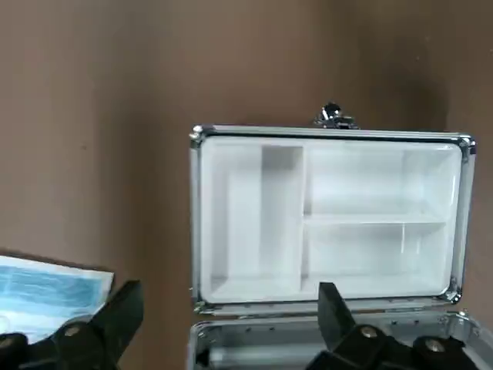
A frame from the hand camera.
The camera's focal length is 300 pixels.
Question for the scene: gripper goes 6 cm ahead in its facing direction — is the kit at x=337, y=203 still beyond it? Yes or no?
yes
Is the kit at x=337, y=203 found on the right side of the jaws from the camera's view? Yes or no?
yes
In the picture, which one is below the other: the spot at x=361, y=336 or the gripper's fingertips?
the spot at x=361, y=336
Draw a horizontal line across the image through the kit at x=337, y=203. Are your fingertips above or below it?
below
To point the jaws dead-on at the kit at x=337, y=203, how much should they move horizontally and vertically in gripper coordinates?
right by 9.1 cm and up by 2.1 cm
